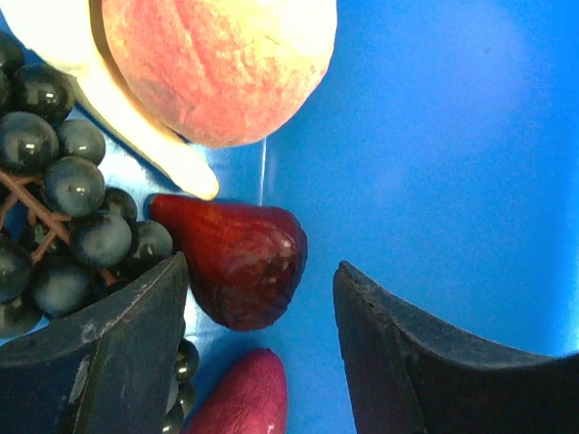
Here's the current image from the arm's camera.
What distance separates the pink-red round fruit located at 219,45 from the camera (inches)?
about 4.0 inches
What's the z-distance of pixel 567,117 from the camera (inches)?
about 3.9 inches
What's the range from the camera to pixel 568,226 (inches)?
about 3.9 inches
How far off is pixel 549,183 from whoever took this picture (inches)?
about 4.0 inches
